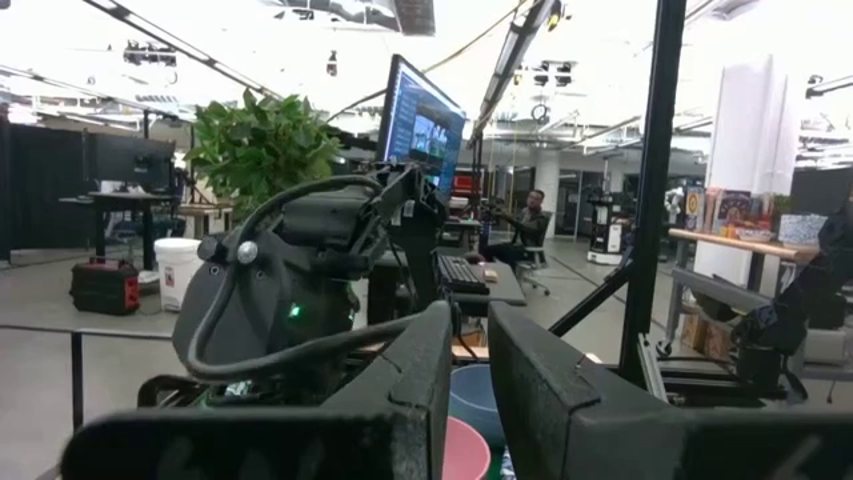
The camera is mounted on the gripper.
Question: how far ahead of the gripper tips is the pink bowl at (467, 452) along its axis
Answer: Around 27.1 cm to go.

